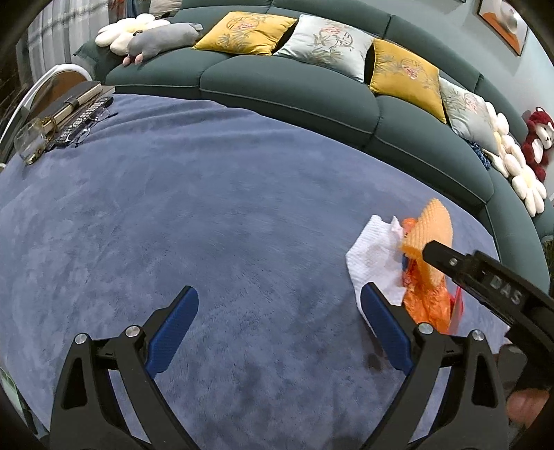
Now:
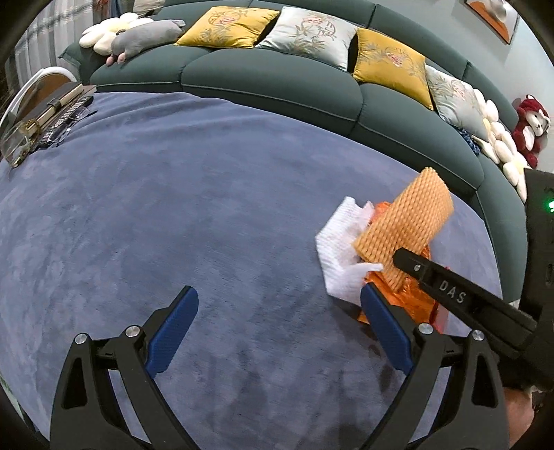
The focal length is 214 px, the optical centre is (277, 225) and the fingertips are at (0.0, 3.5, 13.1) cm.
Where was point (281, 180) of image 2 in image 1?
[309, 197]
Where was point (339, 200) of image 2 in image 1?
[366, 218]
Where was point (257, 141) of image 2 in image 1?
[284, 156]
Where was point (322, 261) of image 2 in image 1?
[352, 277]
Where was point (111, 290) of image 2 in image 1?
[145, 301]
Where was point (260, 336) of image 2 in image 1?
[296, 346]
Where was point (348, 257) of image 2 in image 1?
[376, 273]
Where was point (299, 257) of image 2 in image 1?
[331, 272]
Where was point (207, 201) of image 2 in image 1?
[241, 216]
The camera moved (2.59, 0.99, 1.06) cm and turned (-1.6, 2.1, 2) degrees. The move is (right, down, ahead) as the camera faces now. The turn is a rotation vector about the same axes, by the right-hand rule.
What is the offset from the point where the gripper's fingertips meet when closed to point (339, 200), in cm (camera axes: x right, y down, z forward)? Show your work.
In image 1: (366, 218)
Lens distortion: too large to triangulate
Estimated depth ≈ 24.4 cm
Right of the camera ≈ 7.3 cm
Down from the camera ≈ -2.9 cm
Offset = (right, down, depth) - fingertips = (7.3, -2.9, 24.4) - (0.0, 3.5, 13.1) = (7.3, -6.4, 11.3) cm
Would the fingertips close on that exact spot? no
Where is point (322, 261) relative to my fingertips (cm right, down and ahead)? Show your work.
In image 1: (352, 277)
Lens distortion: too large to triangulate
Estimated depth ≈ 19.1 cm
Right of the camera = (x - centre x) * depth / focal length = (322 - 277) * 19.1 / 214 = 4.0 cm
Down from the camera = (y - centre y) * depth / focal length = (261 - 225) * 19.1 / 214 = 3.2 cm
Offset = (right, down, depth) - fingertips = (4.0, 3.2, 19.1) - (0.0, 3.5, 13.1) = (4.0, -0.3, 6.0) cm
Would the fingertips close on that exact spot? no
